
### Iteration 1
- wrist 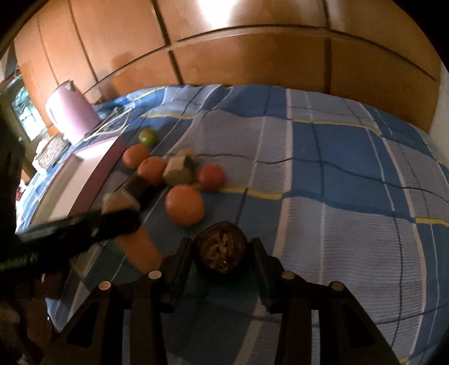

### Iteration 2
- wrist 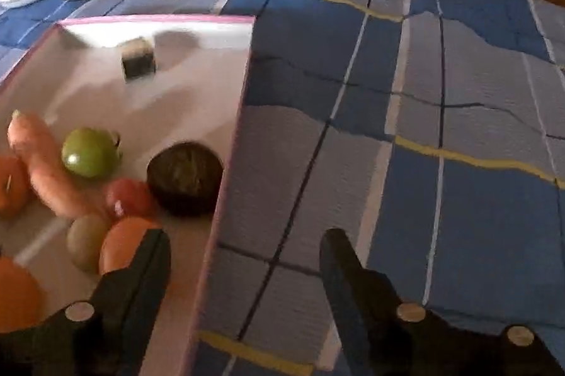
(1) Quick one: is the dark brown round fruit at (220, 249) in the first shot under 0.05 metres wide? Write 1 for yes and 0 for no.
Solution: 1
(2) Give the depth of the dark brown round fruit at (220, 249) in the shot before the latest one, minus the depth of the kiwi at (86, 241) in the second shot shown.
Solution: -0.071 metres
